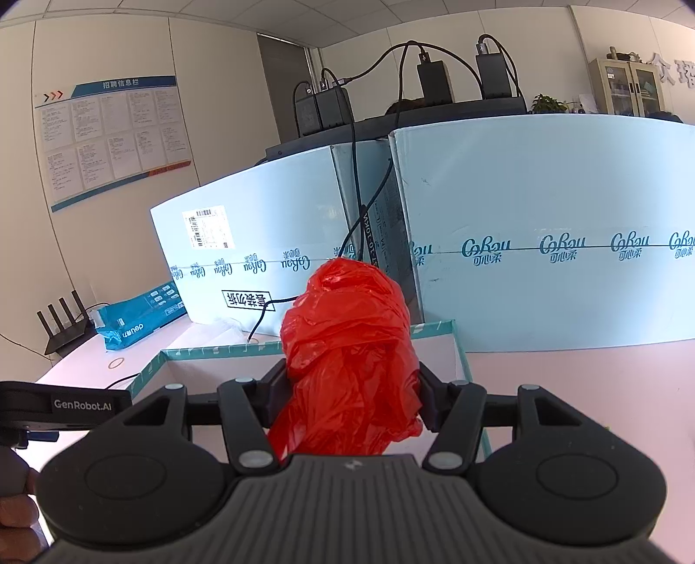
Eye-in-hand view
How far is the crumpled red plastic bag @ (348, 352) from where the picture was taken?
0.11m

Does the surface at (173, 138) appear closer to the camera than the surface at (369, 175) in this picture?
nope

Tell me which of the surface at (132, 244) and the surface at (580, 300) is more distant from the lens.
the surface at (132, 244)

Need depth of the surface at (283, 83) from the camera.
2.90m

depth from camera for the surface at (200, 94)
1.98m

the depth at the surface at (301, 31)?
2.69m

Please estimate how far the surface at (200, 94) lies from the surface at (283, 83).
1.23m

